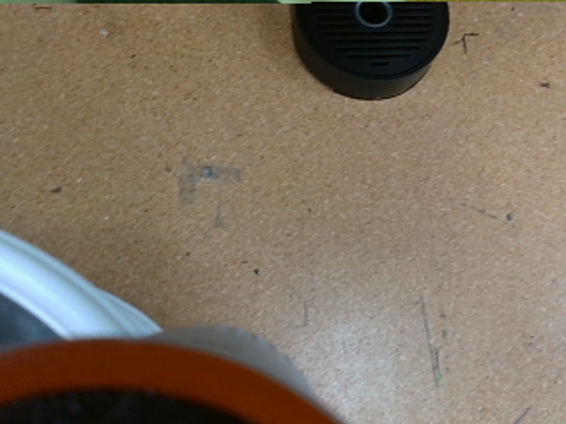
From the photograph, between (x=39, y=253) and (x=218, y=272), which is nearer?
(x=39, y=253)

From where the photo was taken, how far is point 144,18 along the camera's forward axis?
421 millimetres

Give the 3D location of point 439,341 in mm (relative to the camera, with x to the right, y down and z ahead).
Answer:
(103, 91, 380)

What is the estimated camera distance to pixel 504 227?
408mm

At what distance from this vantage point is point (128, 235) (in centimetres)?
37.6

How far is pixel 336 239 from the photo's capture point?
1.283 feet

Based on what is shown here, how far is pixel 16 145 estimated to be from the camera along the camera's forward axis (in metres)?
0.384

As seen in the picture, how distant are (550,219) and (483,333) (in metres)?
0.104

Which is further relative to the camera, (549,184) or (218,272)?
(549,184)

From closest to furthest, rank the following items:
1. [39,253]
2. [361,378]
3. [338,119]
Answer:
1. [39,253]
2. [361,378]
3. [338,119]

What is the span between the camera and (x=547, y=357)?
385mm

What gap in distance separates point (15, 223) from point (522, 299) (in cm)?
35.9

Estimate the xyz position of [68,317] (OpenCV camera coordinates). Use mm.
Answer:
(-75, 36, 184)

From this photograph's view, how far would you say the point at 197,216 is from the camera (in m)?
0.385

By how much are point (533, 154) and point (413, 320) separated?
0.166 m

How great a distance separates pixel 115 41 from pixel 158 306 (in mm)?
203

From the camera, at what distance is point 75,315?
0.183 meters

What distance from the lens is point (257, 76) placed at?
41.8 cm

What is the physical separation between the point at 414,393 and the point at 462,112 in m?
0.217

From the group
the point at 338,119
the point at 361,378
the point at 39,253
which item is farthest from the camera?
the point at 338,119

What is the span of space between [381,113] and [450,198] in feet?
0.275

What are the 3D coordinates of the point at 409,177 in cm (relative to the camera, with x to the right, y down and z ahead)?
(8.9, -2.6, 41.0)

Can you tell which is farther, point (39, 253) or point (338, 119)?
point (338, 119)
